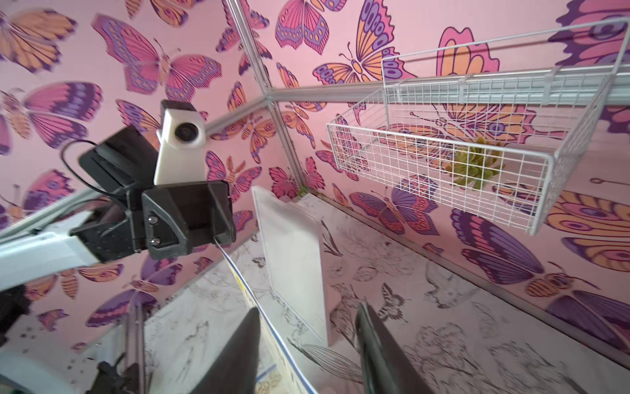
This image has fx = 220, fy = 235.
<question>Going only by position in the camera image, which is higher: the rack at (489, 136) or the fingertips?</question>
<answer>the rack at (489, 136)</answer>
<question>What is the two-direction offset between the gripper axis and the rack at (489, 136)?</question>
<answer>right: 287 mm, up: 5 mm</answer>
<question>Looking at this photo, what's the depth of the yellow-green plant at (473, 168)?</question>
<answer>282 mm</answer>
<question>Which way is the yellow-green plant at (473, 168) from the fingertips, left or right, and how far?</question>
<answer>right: 207 mm</answer>
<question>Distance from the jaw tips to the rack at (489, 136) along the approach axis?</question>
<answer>297 mm</answer>
